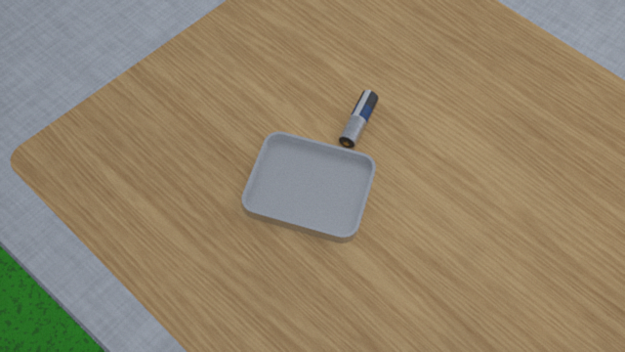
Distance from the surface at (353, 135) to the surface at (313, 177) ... 4.4 centimeters
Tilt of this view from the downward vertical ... 30 deg
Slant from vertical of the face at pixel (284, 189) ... 90 deg
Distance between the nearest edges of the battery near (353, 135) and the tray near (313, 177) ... 0.6 centimeters
